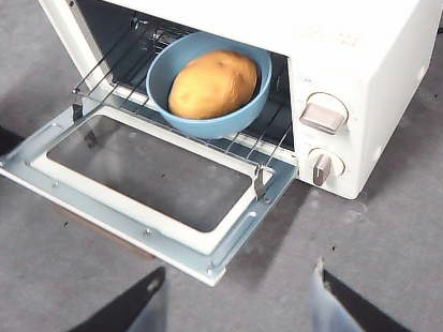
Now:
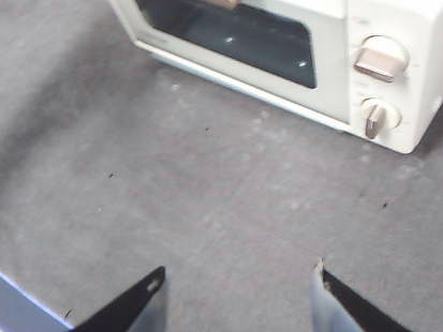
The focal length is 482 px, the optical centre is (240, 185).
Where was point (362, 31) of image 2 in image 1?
[306, 88]
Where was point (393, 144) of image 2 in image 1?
[339, 190]
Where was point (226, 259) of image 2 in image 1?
[182, 305]
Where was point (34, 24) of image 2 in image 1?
out of view
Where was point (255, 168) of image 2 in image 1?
[211, 214]
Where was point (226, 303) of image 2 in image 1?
out of view
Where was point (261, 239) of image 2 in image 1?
[216, 284]
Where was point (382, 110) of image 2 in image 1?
[327, 159]
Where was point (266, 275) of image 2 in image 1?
[222, 320]
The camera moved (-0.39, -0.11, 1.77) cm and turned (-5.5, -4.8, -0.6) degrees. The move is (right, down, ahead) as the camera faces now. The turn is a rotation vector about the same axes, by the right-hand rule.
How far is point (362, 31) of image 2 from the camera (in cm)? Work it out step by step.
Match in image 1: (306, 88)
Lens distortion: small
With the camera's turn undone = (306, 88) rotated by (5.5, 4.8, 0.6) degrees = (351, 38)
Parallax in x = 351 − 362 = -11 px
Pixels from centre = 351 − 240 = 111 px
Depth = (focal length × move right − pixels from centre × move ahead) ÷ parallax = (482 × (-0.39) − 111 × 1.77) ÷ (-11) = (-187.98 − 196.47) ÷ (-11) = -384.45 ÷ (-11) = 34.9 cm
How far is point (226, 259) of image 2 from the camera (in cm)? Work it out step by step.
Match in image 1: (182, 305)
Lens distortion: small
With the camera's turn undone = (182, 305) rotated by (5.5, 4.8, 0.6) degrees = (222, 256)
Parallax in x = 222 − 226 = -4 px, too small to triangulate
Estimated depth ≈ 47.6 cm
